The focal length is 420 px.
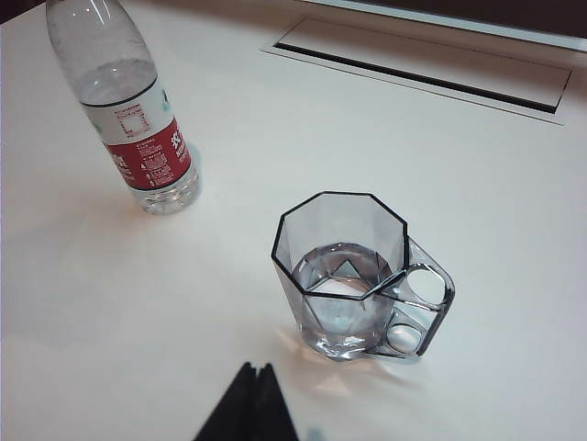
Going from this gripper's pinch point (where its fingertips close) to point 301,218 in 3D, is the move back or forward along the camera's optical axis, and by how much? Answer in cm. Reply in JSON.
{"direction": "forward", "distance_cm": 16.9}

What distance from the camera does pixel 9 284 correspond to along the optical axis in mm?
368

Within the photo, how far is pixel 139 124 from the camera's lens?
327mm

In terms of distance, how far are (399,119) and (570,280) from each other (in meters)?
0.236

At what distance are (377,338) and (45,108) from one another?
521 mm

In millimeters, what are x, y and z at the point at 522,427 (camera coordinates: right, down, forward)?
(139, 129, 260)

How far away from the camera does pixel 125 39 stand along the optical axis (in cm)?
29.9

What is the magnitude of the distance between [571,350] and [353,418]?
15.8 cm

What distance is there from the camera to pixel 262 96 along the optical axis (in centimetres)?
52.2

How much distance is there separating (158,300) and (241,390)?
27.6 centimetres

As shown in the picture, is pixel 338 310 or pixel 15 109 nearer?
pixel 338 310

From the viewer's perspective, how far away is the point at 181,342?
31.8 centimetres

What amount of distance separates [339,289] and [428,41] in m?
0.408

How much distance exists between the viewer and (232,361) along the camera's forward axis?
0.999 feet

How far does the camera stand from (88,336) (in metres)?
0.329

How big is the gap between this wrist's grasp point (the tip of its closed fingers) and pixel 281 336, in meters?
0.224

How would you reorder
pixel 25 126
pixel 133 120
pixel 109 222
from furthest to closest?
pixel 25 126, pixel 109 222, pixel 133 120

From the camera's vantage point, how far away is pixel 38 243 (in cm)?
39.6

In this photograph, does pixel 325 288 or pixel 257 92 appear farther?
pixel 257 92

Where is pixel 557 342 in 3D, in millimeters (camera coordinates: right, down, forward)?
(180, 86, 292)

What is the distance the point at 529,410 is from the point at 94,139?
19.72 inches

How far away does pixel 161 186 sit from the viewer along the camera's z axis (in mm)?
376

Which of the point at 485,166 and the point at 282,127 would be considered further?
the point at 282,127

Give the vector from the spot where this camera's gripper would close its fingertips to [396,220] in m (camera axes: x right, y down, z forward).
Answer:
(0.067, -0.037, 0.150)

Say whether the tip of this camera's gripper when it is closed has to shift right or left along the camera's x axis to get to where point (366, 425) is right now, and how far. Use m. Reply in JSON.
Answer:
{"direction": "right", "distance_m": 0.052}

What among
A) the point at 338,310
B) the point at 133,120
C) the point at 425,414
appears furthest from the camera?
the point at 133,120

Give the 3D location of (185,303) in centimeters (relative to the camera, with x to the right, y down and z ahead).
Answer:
(-9.2, 6.9, 34.0)
